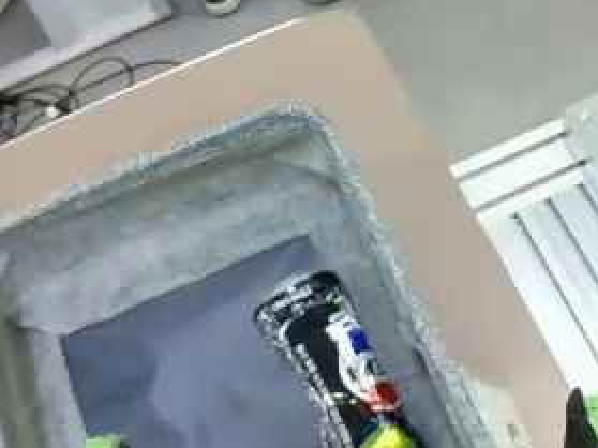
Could you estimate how far the surface at (288, 386) is from the camera (inches)?
16.4
Could you estimate how far the basket @ (159, 187) is from the camera (inches)?
16.6
Could you estimate how far the can @ (339, 382) is from the camera (inches)?
14.6
Could you estimate how far the surface at (386, 393) is from the camera (inches)?
14.6
Could you estimate how far the surface at (200, 73) is from the camera (inches)?
20.6
Could you estimate how far the surface at (356, 299) is from the camera (inches)?
16.7
